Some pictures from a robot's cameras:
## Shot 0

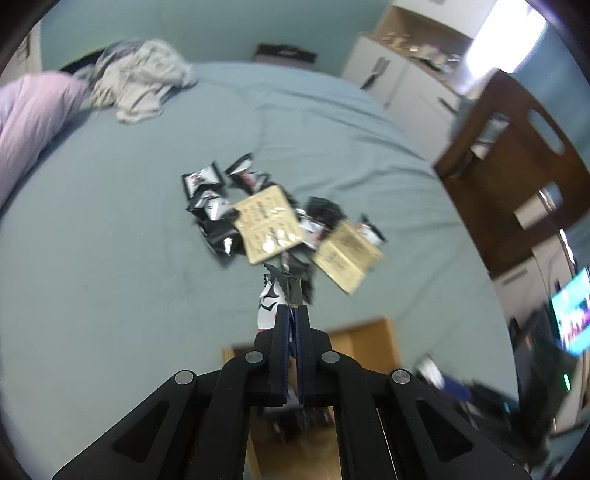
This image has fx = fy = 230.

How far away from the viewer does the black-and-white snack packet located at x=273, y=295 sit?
14.0cm
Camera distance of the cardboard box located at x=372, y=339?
24.1cm
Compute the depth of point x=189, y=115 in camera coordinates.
38.8cm
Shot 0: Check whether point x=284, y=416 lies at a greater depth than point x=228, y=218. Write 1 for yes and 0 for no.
0
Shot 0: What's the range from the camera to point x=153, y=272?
24.3cm
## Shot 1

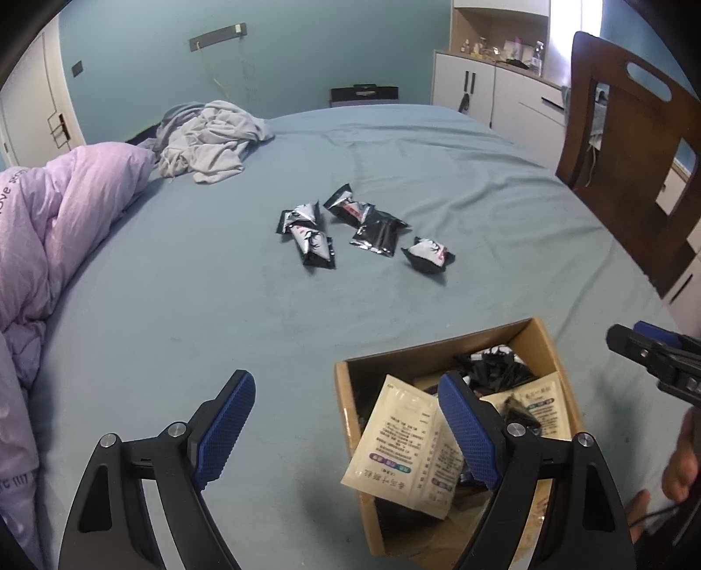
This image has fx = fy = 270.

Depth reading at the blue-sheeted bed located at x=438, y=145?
52.5cm
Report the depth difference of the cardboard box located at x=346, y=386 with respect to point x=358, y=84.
-107.5cm
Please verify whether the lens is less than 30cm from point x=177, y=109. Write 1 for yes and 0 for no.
0
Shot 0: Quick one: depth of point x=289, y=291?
14.0cm
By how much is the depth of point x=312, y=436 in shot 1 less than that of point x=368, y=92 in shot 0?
104.2cm
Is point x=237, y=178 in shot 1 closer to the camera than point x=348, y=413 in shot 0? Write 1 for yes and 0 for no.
0
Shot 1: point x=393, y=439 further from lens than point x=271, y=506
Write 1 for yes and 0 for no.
0
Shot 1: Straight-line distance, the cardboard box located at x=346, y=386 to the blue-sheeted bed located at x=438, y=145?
58.7cm
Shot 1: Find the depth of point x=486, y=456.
6.6cm
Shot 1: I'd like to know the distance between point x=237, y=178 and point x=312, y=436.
48.0cm
